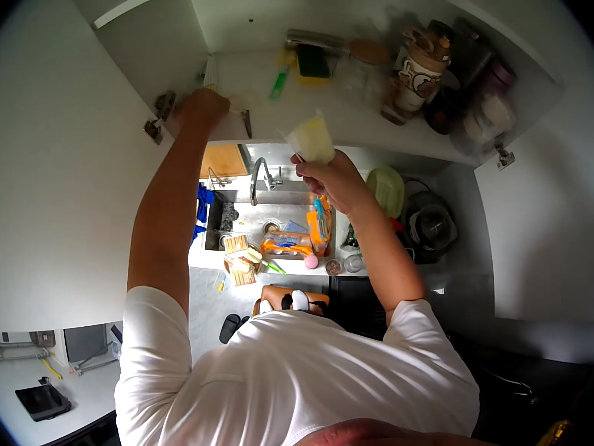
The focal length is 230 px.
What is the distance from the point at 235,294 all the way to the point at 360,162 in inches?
59.79

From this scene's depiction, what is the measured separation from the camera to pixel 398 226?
1003 millimetres

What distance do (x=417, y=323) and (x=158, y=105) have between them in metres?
0.597

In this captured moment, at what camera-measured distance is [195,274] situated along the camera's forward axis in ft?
5.637

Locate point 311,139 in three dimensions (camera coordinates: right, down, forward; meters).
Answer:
(0.022, -0.127, 0.332)

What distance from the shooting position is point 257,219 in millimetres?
1472

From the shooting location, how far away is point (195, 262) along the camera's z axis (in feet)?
3.735

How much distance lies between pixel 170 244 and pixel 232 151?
901 millimetres

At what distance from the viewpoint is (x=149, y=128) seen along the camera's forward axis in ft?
1.051

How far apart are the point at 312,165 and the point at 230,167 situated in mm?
949

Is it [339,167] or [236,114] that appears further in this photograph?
[236,114]

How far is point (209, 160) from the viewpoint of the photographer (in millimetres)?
1055

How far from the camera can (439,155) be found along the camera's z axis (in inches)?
18.55

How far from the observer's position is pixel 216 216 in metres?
1.383

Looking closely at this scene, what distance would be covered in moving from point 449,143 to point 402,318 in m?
0.417

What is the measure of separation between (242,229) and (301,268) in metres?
0.495

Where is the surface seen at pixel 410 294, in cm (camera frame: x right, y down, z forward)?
(21.7, 13.5, 38.2)

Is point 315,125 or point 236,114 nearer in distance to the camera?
point 315,125

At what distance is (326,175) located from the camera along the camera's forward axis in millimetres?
345

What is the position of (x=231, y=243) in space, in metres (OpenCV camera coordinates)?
(-0.332, 0.104, 1.131)
